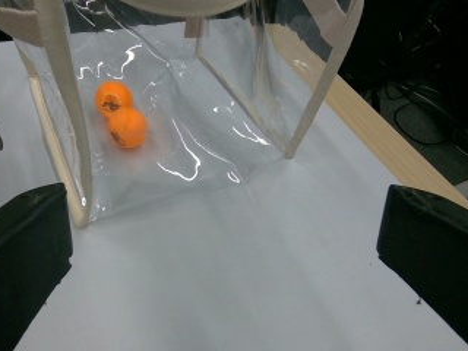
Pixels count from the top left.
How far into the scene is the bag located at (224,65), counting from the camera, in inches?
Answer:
The depth is 16.9in.
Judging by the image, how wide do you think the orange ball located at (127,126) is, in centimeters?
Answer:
3.8cm
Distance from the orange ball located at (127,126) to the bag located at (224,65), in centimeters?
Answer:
About 18.4cm.
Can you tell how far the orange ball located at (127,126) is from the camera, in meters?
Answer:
Around 0.317m.
